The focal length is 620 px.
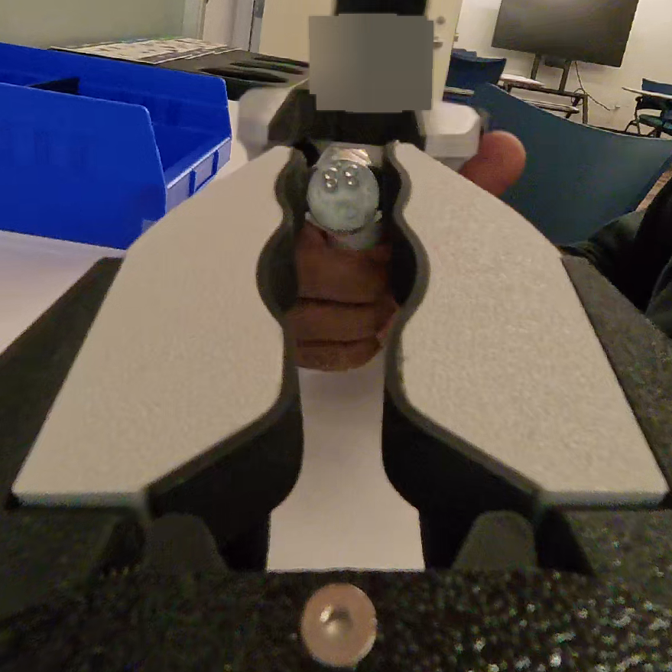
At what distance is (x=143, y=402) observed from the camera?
0.250 ft

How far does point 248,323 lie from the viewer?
0.280ft

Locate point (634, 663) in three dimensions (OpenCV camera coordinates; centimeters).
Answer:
(2.3, 2.4, 5.4)

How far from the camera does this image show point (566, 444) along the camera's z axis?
2.87 inches

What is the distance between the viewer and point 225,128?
1.782 feet

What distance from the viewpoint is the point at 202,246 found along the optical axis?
9.8 cm

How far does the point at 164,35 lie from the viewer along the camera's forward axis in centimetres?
177.0

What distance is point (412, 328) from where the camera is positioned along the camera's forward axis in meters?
0.085

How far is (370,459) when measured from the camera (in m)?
0.268

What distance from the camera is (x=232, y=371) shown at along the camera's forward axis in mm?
80

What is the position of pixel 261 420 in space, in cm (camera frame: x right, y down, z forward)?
(-0.9, 0.9, 7.4)

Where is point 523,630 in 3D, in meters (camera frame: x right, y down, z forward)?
(0.015, 0.023, 0.056)
